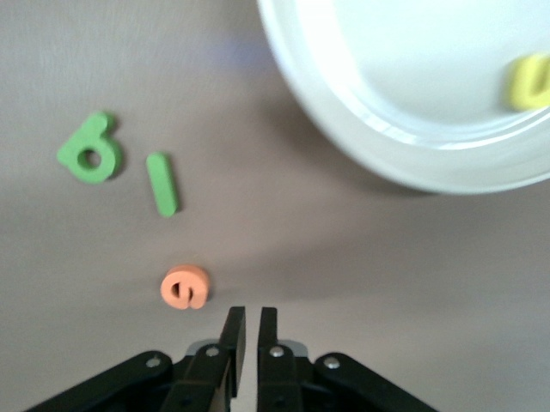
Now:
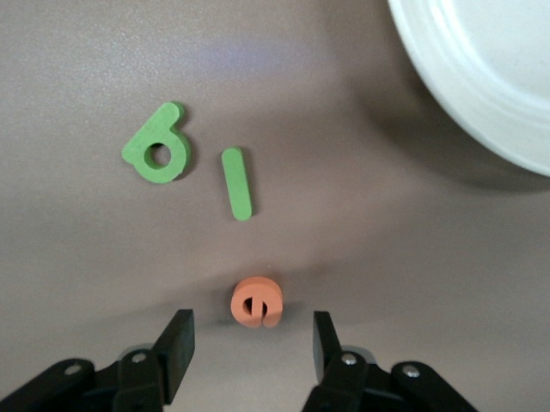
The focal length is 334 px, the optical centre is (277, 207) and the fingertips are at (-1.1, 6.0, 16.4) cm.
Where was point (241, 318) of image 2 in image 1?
[171, 301]
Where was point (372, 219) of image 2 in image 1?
[283, 216]
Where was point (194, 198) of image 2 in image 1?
[125, 196]
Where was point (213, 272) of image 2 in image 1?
[146, 260]
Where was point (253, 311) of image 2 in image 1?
[180, 295]
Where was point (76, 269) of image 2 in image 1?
[21, 257]
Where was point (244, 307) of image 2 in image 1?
[173, 291]
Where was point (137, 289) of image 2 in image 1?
[79, 275]
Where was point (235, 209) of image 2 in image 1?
[160, 207]
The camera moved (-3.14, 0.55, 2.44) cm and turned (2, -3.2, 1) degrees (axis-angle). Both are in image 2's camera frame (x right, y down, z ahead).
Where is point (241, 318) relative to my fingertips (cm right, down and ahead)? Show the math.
Match in image 1: (171, 301)
Lens distortion: small
With the camera's turn undone = (171, 301) rotated by (-2, 3.2, -1) degrees = (192, 314)
Disparity in x = 192 − 241 = -49 px
Pixels from centre = 192 − 277 = -85 px
Depth = (focal length × move right − pixels from centre × move ahead) / disparity = (334 × (-3.14) − (-85) × 2.44) / (-49) = (-1048.76 − (-207.4)) / (-49) = -841.36 / (-49) = 17.2 cm
Right of the camera = (x − centre x) × depth / focal length = (241 − 277) × 17.2 / 334 = -1.9 cm
Down from the camera = (y − centre y) × depth / focal length = (318 − 207) × 17.2 / 334 = 5.7 cm
Offset = (right, down, depth) − fingertips = (-1.9, 5.7, 17.2) − (-1.1, 6.0, 16.4) = (-0.8, -0.3, 0.8) cm
Between the fingers? maybe
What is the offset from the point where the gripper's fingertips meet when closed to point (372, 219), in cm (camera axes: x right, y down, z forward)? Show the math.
Match in image 1: (283, 216)
Lens distortion: small
With the camera's turn undone = (283, 216) rotated by (-2, 3.2, -1) degrees = (302, 227)
Disparity in x = 302 − 372 = -70 px
Pixels from centre = 302 − 277 = 25 px
Depth = (focal length × move right − pixels from centre × move ahead) / disparity = (334 × (-3.14) − 25 × 2.44) / (-70) = (-1048.76 − 61) / (-70) = -1109.76 / (-70) = 15.9 cm
Right of the camera = (x − centre x) × depth / focal length = (372 − 277) × 15.9 / 334 = 4.5 cm
Down from the camera = (y − centre y) × depth / focal length = (219 − 207) × 15.9 / 334 = 0.6 cm
Offset = (right, down, depth) − fingertips = (4.5, 0.6, 15.9) − (-1.1, 6.0, 16.4) = (5.6, -5.4, -0.5) cm
Between the fingers? no
